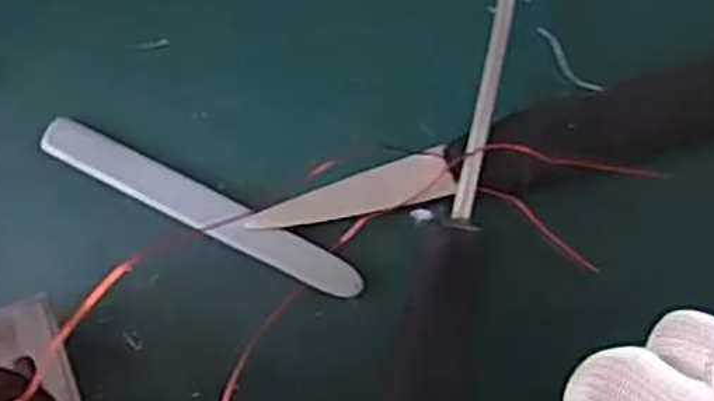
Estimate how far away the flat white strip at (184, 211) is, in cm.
33.0
